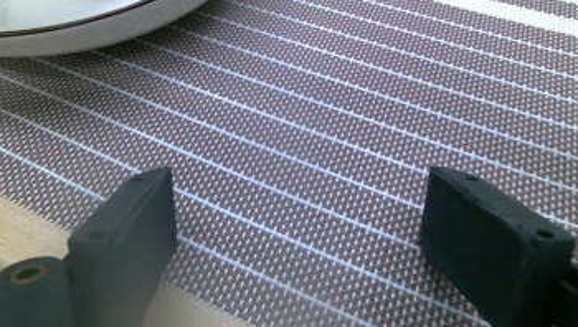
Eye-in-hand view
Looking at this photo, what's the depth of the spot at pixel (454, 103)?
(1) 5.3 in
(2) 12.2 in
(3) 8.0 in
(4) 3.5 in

1

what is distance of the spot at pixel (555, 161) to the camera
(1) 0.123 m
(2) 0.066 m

1

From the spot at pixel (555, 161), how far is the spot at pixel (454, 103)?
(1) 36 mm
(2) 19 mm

1

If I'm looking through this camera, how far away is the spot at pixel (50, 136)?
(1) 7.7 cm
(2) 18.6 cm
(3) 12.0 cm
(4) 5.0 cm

3

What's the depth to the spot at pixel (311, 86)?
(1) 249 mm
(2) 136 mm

2

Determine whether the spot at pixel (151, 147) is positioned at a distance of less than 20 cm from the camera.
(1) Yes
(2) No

1

